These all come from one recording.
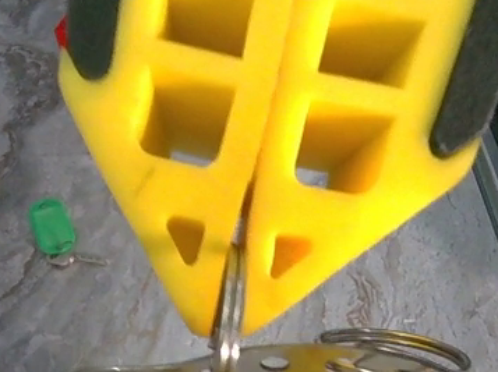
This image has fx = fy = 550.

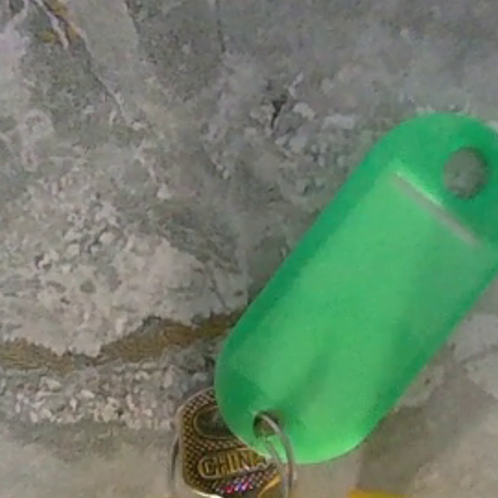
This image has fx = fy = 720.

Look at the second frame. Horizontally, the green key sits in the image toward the right.
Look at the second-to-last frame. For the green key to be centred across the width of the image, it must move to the right.
